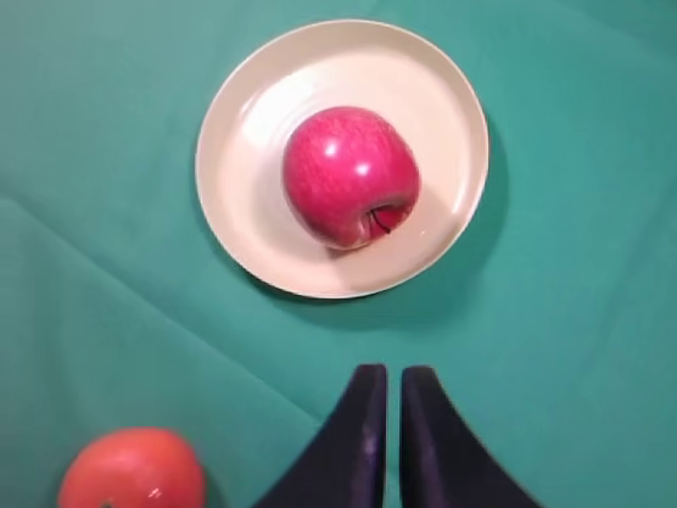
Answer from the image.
Determine the physical width of the apple at 352,176. I need it in cm. Reply in plain English.
It's about 6.8 cm across.
